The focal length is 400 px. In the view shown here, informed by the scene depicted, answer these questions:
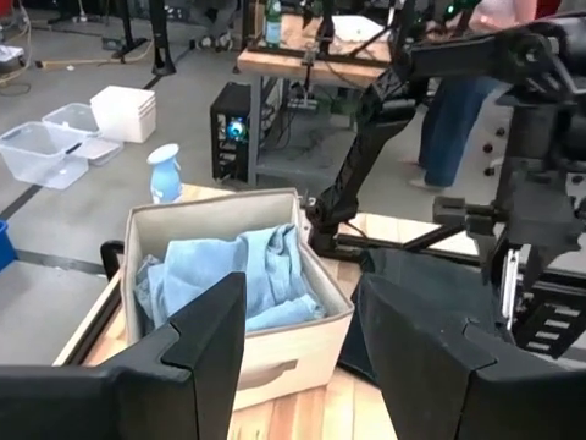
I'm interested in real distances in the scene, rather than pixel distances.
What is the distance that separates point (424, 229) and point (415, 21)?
5.350 feet

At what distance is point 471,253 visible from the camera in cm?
95.3

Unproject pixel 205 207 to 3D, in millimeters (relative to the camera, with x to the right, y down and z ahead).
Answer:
(-152, -22, 678)

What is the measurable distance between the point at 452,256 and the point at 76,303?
167.4 cm

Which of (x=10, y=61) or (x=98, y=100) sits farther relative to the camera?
(x=10, y=61)

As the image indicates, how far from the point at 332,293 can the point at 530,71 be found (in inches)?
13.31

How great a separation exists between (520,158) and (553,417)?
17.41 inches

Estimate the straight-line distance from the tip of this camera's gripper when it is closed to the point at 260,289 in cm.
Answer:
45.3

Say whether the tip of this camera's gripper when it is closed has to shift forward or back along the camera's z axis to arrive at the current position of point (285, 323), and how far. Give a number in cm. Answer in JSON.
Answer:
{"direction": "forward", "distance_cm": 38.4}

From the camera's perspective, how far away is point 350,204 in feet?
2.661

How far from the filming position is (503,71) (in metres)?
0.423

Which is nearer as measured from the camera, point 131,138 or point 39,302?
point 39,302

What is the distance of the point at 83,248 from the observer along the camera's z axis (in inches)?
83.01

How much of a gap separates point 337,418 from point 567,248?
40.7cm

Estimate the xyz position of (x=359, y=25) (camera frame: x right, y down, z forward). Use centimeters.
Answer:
(41.5, -122.8, 252.3)

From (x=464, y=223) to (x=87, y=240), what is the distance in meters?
2.178

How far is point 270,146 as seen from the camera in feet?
9.241

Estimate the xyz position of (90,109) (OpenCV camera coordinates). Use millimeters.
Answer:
(-1572, -859, 2971)

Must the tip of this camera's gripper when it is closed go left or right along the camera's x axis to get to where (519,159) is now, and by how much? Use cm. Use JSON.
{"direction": "right", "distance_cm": 23.3}

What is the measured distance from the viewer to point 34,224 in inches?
88.28

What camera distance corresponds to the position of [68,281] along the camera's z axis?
1.908 metres

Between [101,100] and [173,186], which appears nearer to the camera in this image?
[173,186]

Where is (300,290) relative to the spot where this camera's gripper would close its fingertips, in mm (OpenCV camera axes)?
(7, 76, 436)

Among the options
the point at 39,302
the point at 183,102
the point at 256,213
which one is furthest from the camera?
the point at 183,102

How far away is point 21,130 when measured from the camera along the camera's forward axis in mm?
2584

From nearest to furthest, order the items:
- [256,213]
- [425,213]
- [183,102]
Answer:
[256,213] → [425,213] → [183,102]

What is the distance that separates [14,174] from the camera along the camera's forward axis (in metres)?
2.570
